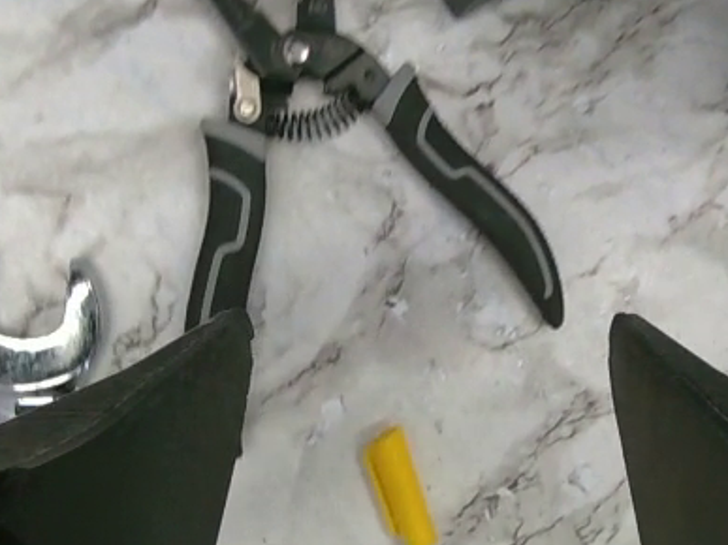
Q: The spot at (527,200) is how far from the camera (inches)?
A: 10.2
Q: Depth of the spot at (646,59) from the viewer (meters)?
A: 0.266
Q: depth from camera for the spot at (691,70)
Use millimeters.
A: 269
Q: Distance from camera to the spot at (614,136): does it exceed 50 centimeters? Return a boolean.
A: false
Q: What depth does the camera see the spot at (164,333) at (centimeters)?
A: 24.1
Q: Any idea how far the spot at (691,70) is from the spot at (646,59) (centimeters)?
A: 2.0
